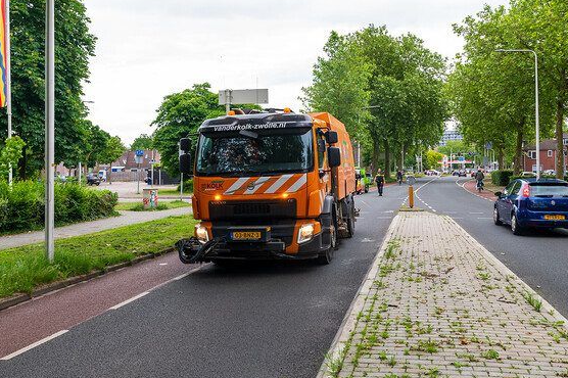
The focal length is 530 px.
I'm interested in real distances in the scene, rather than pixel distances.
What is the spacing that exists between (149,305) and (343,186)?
678 cm

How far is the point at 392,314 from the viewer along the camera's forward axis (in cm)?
619

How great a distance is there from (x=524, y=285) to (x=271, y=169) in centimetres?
436

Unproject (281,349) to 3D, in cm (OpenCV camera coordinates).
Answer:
(-3, 158, 523)

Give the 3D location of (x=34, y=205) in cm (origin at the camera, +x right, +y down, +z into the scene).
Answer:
(-755, 51, 1581)

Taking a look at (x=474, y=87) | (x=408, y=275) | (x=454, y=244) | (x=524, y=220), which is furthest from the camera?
(x=474, y=87)

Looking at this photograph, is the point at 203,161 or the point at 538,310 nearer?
the point at 538,310

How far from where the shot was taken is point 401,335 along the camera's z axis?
534cm

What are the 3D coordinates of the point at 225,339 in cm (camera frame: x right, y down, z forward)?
(-62, 159, 560)

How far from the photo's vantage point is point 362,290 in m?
7.35

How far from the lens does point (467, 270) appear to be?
29.4 feet

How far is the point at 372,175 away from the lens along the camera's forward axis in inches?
2545

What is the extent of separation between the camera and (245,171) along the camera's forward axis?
9.25 m

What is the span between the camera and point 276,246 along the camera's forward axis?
29.2 ft

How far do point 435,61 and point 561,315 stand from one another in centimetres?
6265

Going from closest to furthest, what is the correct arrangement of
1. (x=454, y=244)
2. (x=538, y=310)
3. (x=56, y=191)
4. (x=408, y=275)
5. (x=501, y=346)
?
(x=501, y=346) < (x=538, y=310) < (x=408, y=275) < (x=454, y=244) < (x=56, y=191)

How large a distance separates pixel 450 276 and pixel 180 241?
4641 millimetres

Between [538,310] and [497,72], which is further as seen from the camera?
[497,72]

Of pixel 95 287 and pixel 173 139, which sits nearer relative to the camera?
pixel 95 287

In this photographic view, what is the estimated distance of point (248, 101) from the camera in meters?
19.3

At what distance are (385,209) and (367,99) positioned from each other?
28.3 meters

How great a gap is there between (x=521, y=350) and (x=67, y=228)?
14.9 m

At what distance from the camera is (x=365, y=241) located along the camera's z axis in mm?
13869
